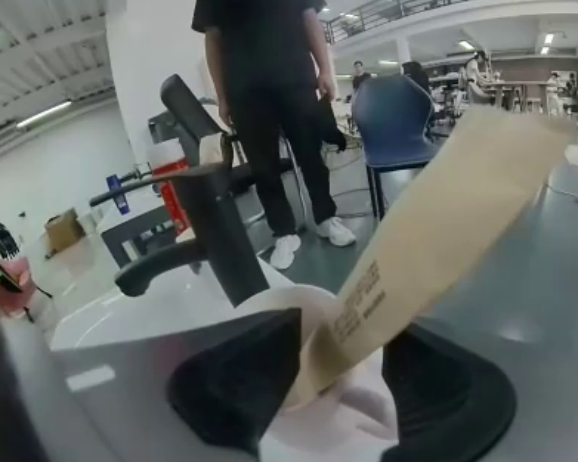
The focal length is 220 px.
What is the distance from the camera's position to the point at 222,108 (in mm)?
903

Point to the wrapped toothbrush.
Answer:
(438, 216)

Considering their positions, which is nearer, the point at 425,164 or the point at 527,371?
the point at 527,371

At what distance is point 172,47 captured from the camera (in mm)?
2374

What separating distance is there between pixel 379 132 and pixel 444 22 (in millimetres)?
5178

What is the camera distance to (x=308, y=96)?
83.6cm

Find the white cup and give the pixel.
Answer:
[311,436]

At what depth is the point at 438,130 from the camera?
8.888 feet

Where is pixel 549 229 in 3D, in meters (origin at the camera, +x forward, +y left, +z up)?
(0.655, -1.297, -0.042)

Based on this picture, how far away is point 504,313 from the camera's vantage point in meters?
0.523

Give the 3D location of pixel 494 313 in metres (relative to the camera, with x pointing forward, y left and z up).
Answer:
(0.545, -0.678, -0.316)

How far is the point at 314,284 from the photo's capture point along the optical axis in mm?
998

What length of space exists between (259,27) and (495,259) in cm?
140.6

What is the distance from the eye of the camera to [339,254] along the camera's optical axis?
1129mm

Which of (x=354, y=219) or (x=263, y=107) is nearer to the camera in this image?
(x=263, y=107)

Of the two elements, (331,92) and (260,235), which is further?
(260,235)

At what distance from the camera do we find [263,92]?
80.9 centimetres

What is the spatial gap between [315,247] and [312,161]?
480 millimetres

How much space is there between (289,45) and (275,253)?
0.965 meters
